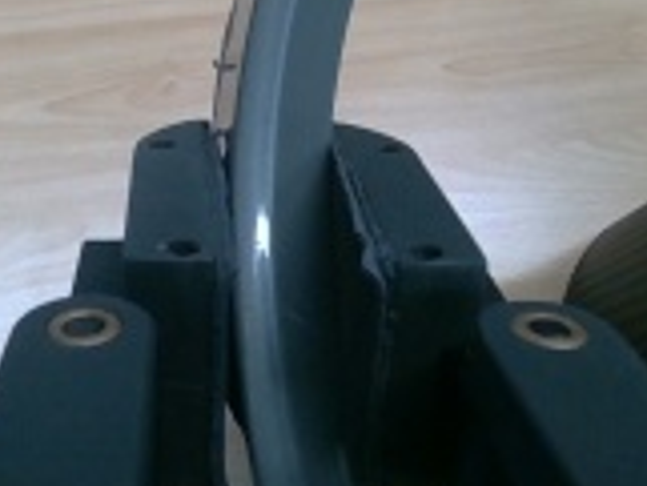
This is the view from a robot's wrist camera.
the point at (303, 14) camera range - 10.5 cm
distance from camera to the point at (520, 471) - 7.1 cm
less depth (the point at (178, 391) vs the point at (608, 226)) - the point at (178, 391)
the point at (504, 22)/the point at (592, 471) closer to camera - the point at (592, 471)
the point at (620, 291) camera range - 42.7 cm
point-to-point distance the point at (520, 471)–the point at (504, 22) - 47.6 cm
